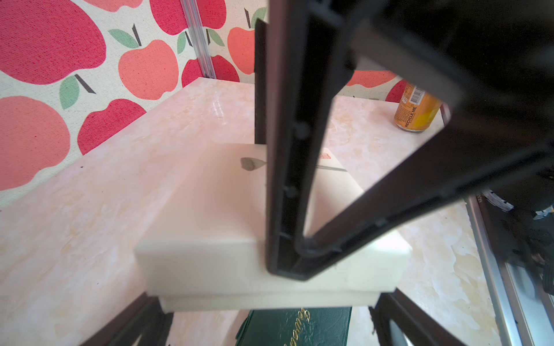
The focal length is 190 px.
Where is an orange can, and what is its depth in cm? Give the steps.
Location: (420, 105)
Edge pixels: (400, 102), (432, 119)
Apparent size = sqrt((432 - 400)**2 + (119 - 102)**2) = 36 px
True size ~ 6.6 cm
Distance from the camera = focal length * true size / apparent size = 190 * 6.6 / 36 = 34.8 cm
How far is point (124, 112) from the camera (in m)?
0.516
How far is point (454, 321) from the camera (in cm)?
19.5
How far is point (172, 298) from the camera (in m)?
0.073
